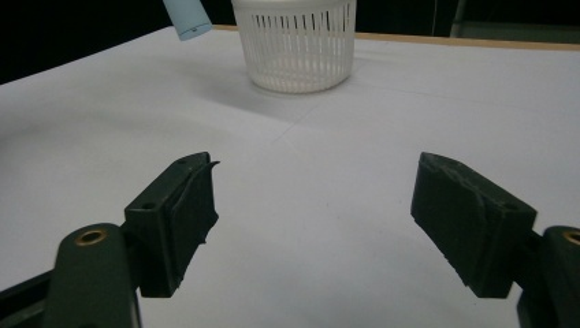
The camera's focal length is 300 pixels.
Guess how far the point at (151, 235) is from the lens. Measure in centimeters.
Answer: About 6.7 cm.
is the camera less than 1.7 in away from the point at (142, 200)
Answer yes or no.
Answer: No.
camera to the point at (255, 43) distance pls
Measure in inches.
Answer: About 12.1 in.
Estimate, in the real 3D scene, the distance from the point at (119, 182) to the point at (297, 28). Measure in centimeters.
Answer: About 20.8 cm.
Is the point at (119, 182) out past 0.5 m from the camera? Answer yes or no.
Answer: No.
